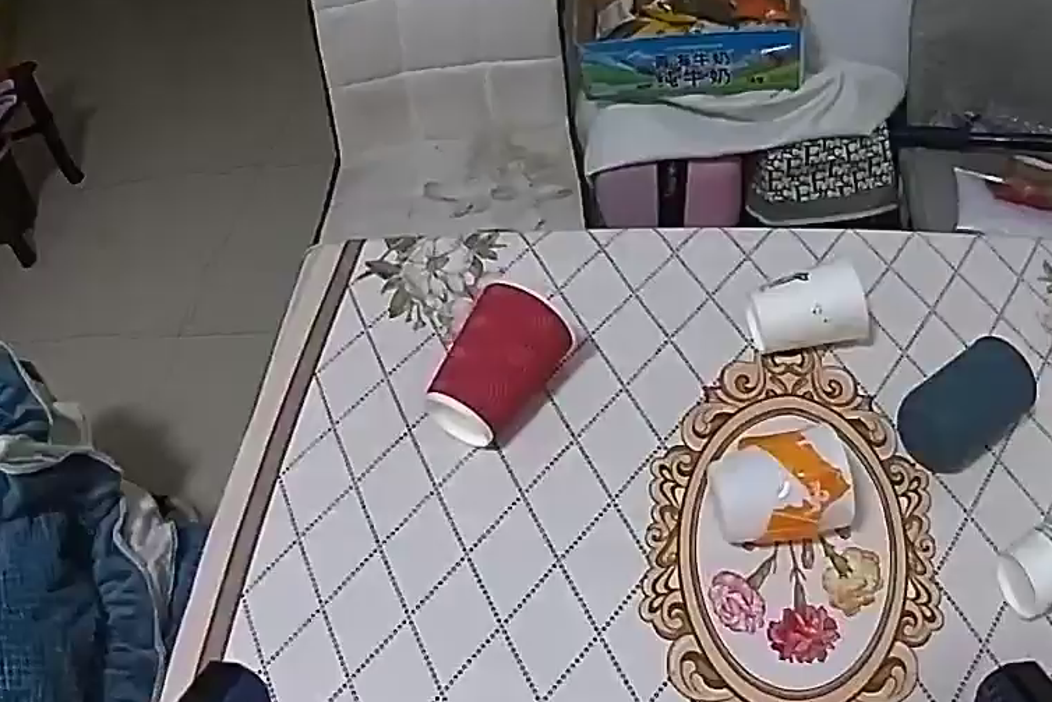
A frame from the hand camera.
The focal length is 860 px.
Is the red cup at (502, 357) narrower than a width of 20 cm? Format: JSON
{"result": true}

Horizontally in the image, is the red cup at (502, 357) on the left or the right of the dark blue cup at (967, 399)? Format: JSON
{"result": "left"}

Right or left? Which way must the orange-and-white cup at (779, 494) be moved for it to appear horizontally centred in the photo? Format: JSON
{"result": "left"}

If someone slid the red cup at (502, 357) over to the orange-and-white cup at (779, 494), would it travel up or down in the frame? Format: JSON
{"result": "down"}

Considering only the image's vertical axis, to reach the orange-and-white cup at (779, 494), which way does the box at (695, 25) need to move? Format: JSON
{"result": "down"}

